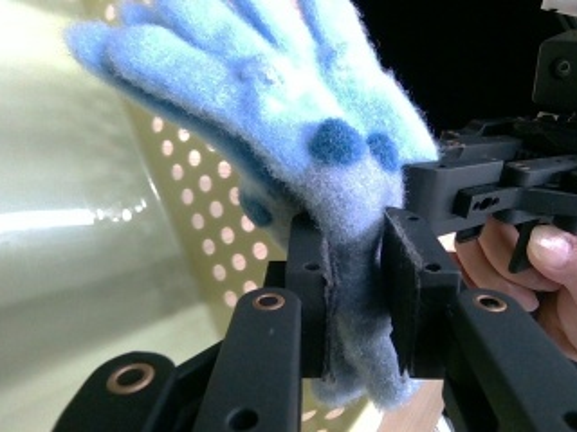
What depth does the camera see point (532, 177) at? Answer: 5 inches.
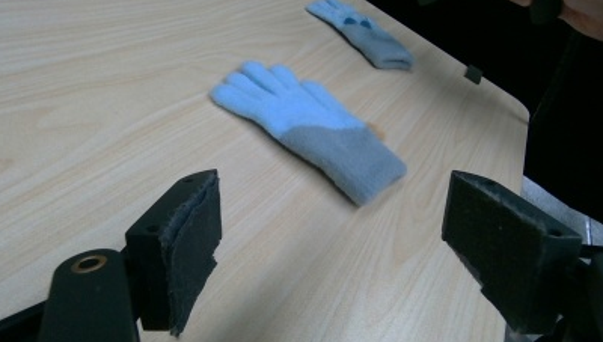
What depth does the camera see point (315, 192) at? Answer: 8 inches.
